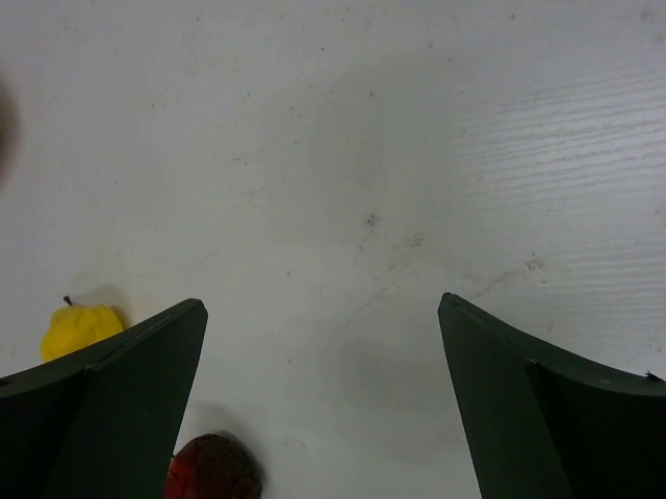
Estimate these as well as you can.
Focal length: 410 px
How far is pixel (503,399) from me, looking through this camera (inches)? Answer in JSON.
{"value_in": 3.6}
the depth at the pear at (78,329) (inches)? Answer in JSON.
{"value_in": 12.7}
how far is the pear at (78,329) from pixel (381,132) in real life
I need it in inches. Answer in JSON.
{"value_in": 11.0}
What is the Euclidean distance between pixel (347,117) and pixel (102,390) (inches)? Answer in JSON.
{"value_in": 8.6}
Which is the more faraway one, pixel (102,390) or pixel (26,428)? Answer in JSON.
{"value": "pixel (102,390)"}
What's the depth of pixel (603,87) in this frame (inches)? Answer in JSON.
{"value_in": 7.9}
